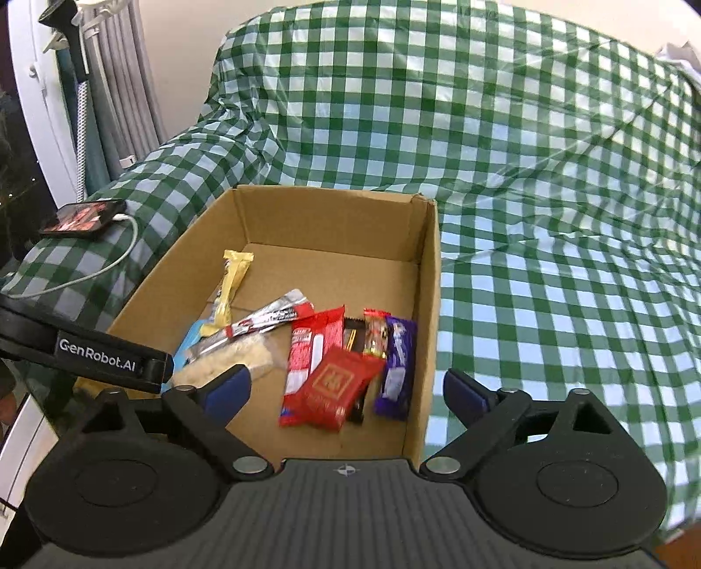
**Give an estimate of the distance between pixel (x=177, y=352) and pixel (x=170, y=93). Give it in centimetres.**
94.2 centimetres

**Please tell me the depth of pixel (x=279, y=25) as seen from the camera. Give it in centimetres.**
52.3 centimetres

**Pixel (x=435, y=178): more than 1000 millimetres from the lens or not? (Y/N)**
N

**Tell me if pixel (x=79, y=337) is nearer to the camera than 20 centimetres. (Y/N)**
Y

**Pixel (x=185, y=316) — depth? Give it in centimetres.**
36.4 centimetres

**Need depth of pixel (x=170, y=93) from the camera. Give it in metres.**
0.812 metres

